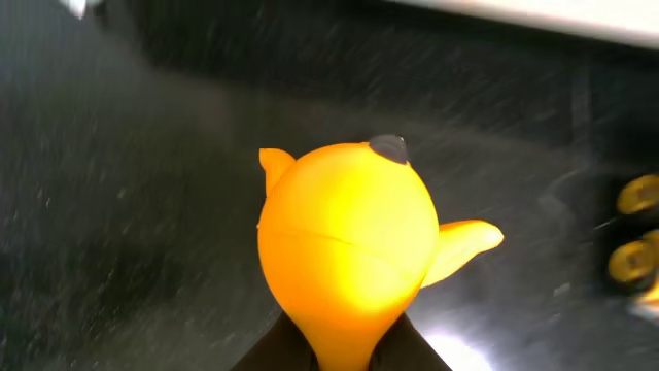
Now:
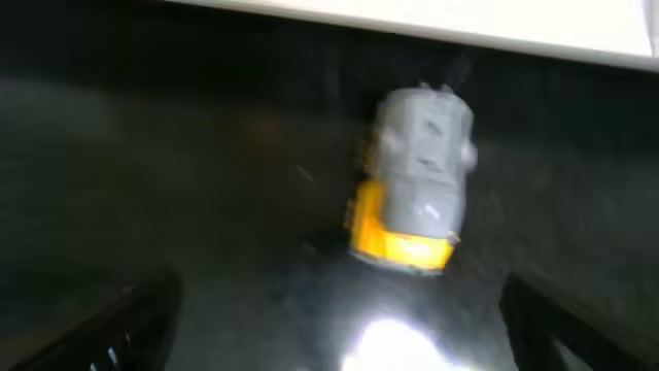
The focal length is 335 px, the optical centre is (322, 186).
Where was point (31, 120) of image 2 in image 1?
[257, 120]
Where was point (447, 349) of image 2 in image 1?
out of view
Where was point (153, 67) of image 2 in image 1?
[383, 71]
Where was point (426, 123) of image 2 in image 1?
out of view
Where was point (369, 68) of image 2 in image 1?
[622, 86]
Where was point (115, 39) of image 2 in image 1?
[341, 40]
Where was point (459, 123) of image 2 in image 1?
out of view
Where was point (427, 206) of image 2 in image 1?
out of view
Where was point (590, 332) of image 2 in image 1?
on the gripper
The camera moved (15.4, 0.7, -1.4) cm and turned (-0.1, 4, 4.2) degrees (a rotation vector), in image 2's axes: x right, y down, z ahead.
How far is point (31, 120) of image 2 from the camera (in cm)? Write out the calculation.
In image 1: (257, 120)
Lens distortion: small
Corrected for the turn = (257, 120) rotated by (0.1, -4, -4.2) degrees = (228, 124)
Shift in x = 228 - 31 = 197 px
Pixels from centre = 228 - 322 = -94 px
Depth = (focal length * move right - pixels from centre * move ahead) / shift = (335 * 15.4 - (-94) * (-1.4)) / 197 = (5159 - 131.6) / 197 = 5027.4 / 197 = 25.5 cm
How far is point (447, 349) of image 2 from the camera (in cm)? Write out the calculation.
In image 1: out of view, so can't triangulate
Depth by eye ~ 22.6 cm
